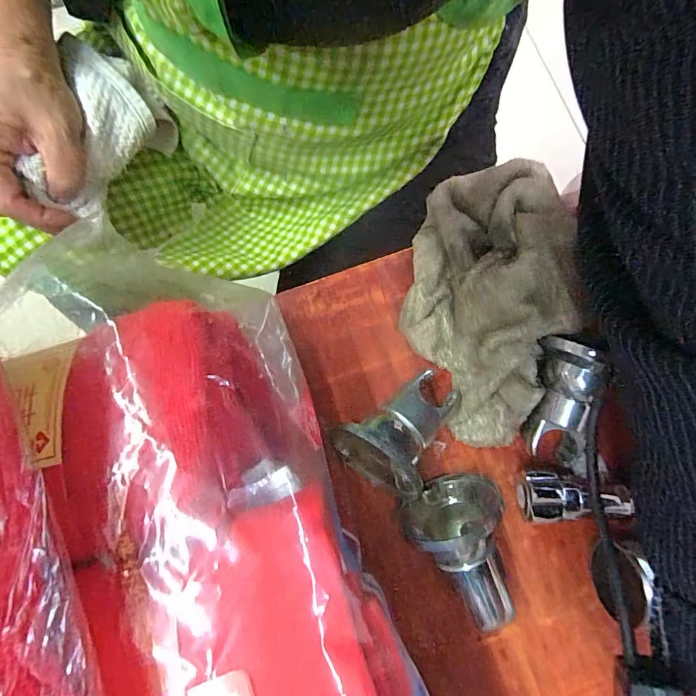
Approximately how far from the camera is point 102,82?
0.314 metres

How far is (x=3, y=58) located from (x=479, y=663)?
491mm

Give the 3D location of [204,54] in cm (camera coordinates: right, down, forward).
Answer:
(-9.7, -19.8, 28.7)

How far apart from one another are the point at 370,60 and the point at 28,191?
0.247 meters

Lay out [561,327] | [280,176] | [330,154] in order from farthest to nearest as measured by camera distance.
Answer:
[280,176], [330,154], [561,327]

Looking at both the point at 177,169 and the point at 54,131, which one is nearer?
the point at 54,131

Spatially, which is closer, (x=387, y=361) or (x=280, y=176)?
(x=387, y=361)

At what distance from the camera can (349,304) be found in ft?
1.014

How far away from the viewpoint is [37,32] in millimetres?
287

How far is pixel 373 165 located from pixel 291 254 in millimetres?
109

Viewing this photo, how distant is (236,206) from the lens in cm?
43.4

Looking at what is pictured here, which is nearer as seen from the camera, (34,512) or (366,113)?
(34,512)

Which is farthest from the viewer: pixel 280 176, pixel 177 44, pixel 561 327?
pixel 280 176

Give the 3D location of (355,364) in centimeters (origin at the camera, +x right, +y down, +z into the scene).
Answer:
(0.5, 1.2, 30.1)

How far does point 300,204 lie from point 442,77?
171 mm

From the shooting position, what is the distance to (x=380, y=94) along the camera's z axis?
0.998ft

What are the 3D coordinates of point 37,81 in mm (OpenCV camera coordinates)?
(-205, -176, 280)

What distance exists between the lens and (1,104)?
26.8 cm

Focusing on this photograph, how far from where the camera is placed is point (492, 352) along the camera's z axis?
26.8cm

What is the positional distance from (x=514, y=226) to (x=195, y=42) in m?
0.242

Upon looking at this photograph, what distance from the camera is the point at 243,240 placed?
420mm

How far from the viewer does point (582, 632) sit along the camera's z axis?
0.267 metres

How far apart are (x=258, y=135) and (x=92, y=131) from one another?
11.7 centimetres
